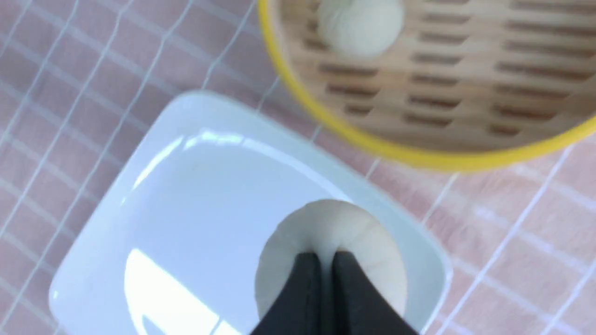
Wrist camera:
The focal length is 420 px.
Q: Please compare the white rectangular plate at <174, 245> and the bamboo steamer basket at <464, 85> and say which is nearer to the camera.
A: The bamboo steamer basket.
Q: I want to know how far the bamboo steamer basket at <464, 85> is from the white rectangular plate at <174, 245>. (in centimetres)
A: 24.6 centimeters.
